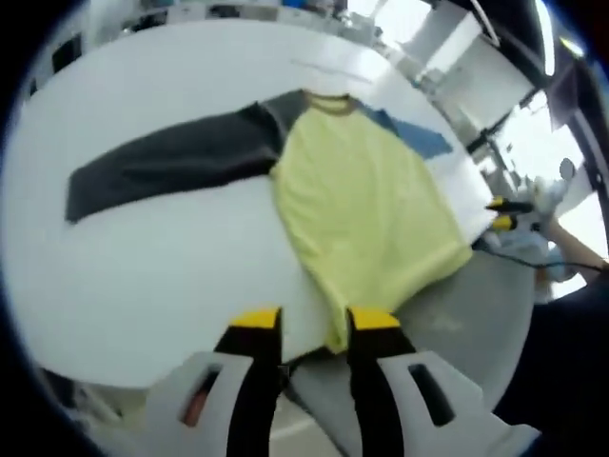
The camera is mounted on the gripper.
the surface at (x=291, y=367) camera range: 16 cm
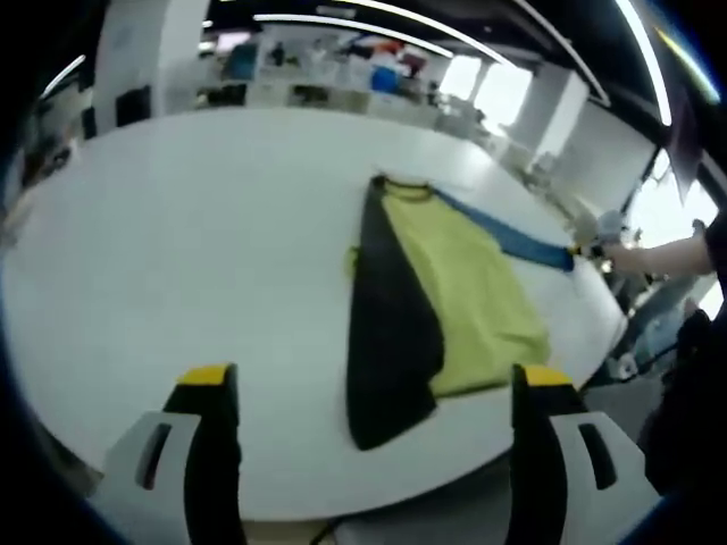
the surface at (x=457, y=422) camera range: 21 cm
